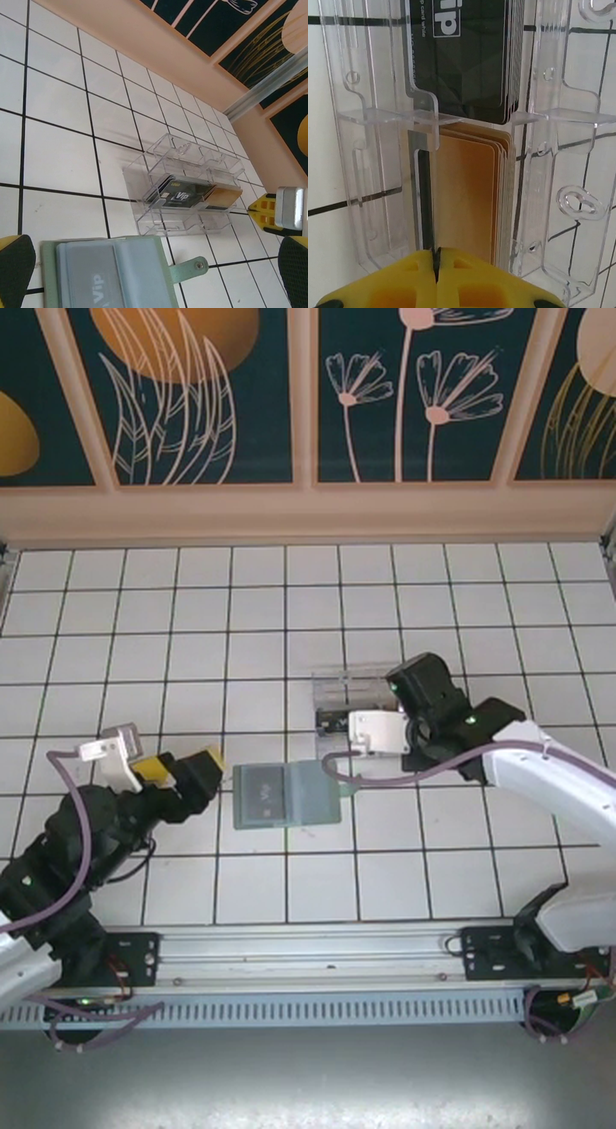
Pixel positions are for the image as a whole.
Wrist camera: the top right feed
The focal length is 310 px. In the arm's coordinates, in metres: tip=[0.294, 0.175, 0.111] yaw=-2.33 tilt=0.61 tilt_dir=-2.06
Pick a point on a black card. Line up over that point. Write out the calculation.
Black card: pixel (465, 35)
Spot straight below the gripper: (335, 174)
Offset right in the picture ≈ 0.041 m
Offset up in the picture ≈ 0.069 m
Picture right, in the arm's axes = (cos(yaw), sin(yaw)) = (cos(-2.33), sin(-2.33)) = (-0.688, -0.725)
Picture up, in the arm's axes = (-sin(yaw), cos(yaw)) = (0.725, -0.688)
Move = offset right * picture right + offset up * picture up = 0.041 * (-0.688, -0.725) + 0.069 * (0.725, -0.688) = (0.022, -0.077) m
Goal = tip + move = (0.294, 0.175) + (0.022, -0.077) = (0.316, 0.098) m
Length of the move = sqrt(0.022^2 + (-0.077)^2) = 0.080 m
Lined up before moving (within 0.02 m)? 0.080 >= 0.02, so no
